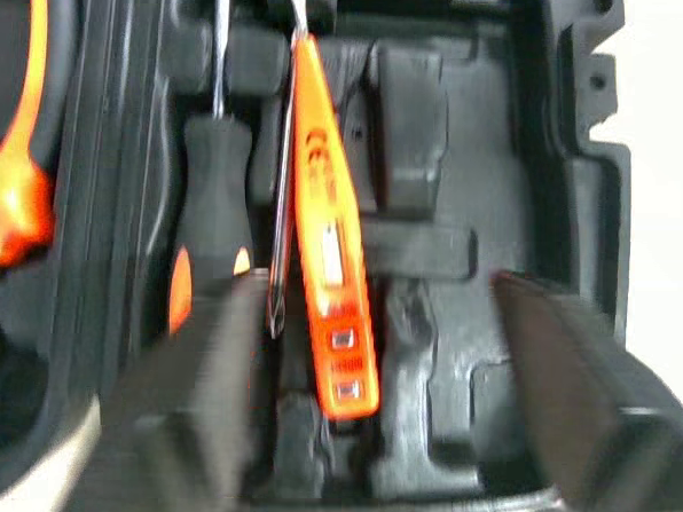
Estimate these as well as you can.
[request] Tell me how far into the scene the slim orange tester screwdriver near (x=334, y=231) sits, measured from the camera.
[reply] about 0.118 m
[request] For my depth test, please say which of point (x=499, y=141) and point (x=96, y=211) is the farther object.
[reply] point (x=499, y=141)
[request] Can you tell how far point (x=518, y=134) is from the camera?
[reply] about 0.150 m
